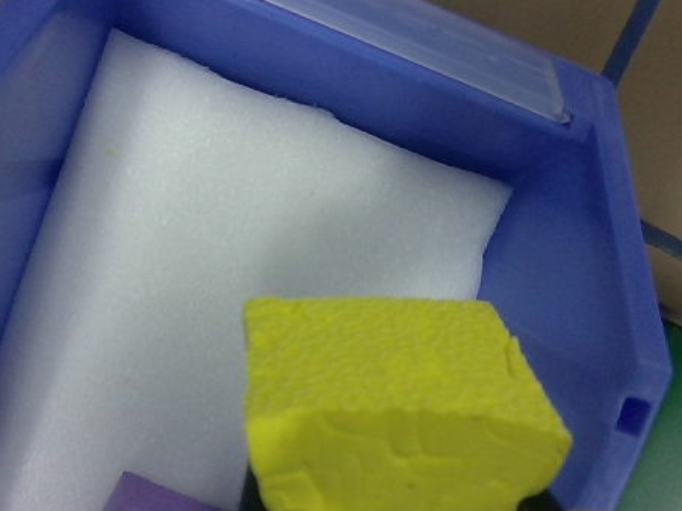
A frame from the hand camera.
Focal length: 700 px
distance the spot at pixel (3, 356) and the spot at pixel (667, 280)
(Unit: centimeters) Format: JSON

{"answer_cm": 29.7}

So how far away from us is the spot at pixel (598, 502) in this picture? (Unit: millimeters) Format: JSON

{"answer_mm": 197}

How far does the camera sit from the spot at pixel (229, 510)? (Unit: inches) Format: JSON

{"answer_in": 11.3}

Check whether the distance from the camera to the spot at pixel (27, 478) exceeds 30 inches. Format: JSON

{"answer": false}

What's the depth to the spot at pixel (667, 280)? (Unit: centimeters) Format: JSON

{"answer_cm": 34.2}

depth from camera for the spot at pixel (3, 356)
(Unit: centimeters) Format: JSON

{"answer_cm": 26.1}

